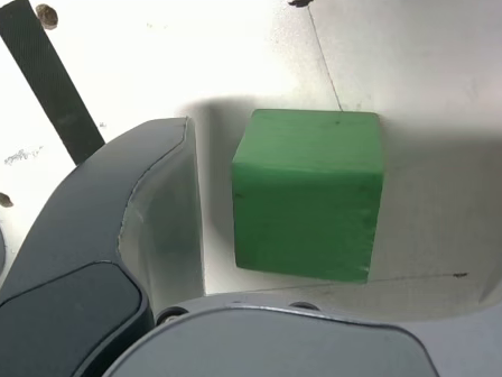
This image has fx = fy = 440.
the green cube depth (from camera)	12cm.
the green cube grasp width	4cm.
